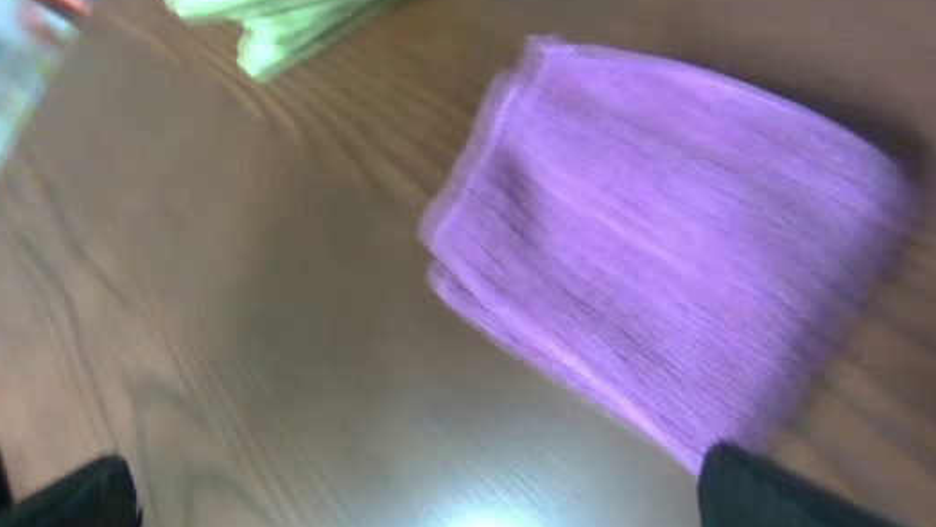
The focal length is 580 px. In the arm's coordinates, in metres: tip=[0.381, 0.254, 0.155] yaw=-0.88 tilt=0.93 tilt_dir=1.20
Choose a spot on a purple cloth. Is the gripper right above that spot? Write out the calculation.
Purple cloth: at (662, 226)
Where the gripper would land: (635, 492)
Error right in the picture ~ 0.030 m
Error up in the picture ~ 0.087 m
Picture right, in the arm's axes = (cos(yaw), sin(yaw)) = (cos(-0.88), sin(-0.88)) = (0.637, -0.771)
Picture up, in the arm's axes = (-sin(yaw), cos(yaw)) = (0.771, 0.637)
Move = error right * picture right + error up * picture up = 0.030 * (0.637, -0.771) + 0.087 * (0.771, 0.637) = (0.086, 0.032) m
Target = tip + move = (0.381, 0.254) + (0.086, 0.032) = (0.467, 0.286) m
Distance to move = sqrt(0.086**2 + 0.032**2) = 0.092 m
Lined up (within 0.02 m)? 0.092 >= 0.02, so no
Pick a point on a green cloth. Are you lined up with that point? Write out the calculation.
Green cloth: at (298, 0)
Where the gripper would land: (635, 492)
Error right in the picture ~ -0.165 m
Error up in the picture ~ 0.298 m
Picture right, in the arm's axes = (cos(yaw), sin(yaw)) = (cos(-0.88), sin(-0.88)) = (0.637, -0.771)
Picture up, in the arm's axes = (-sin(yaw), cos(yaw)) = (0.771, 0.637)
Move = error right * picture right + error up * picture up = -0.165 * (0.637, -0.771) + 0.298 * (0.771, 0.637) = (0.125, 0.317) m
Target = tip + move = (0.381, 0.254) + (0.125, 0.317) = (0.506, 0.571) m
Distance to move = sqrt(0.125**2 + 0.317**2) = 0.341 m
Lined up (within 0.02 m)? 0.341 >= 0.02, so no
